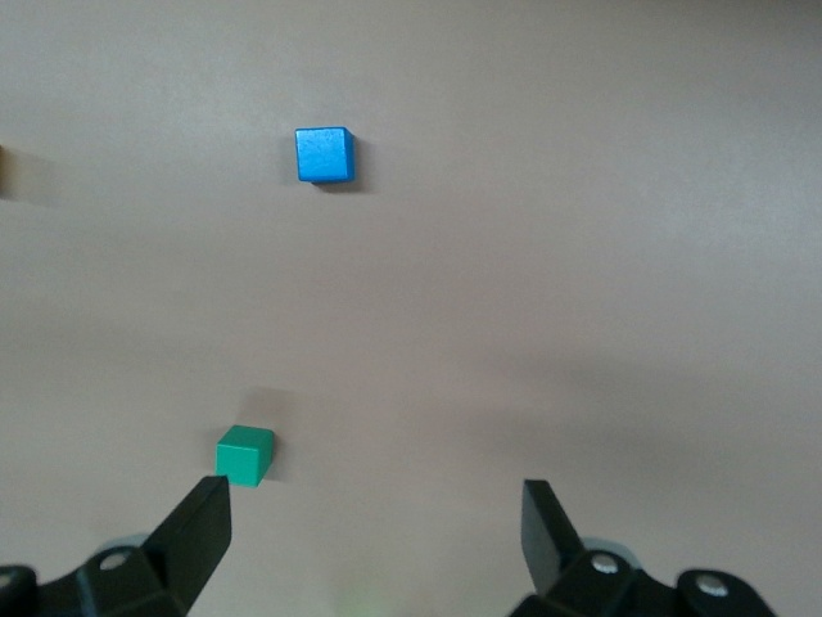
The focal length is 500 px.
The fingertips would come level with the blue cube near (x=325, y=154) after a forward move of 13.6 inches.
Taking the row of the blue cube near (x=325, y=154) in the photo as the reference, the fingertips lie below it.
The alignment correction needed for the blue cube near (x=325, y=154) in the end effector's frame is 2.9 inches left and 6.8 inches up.
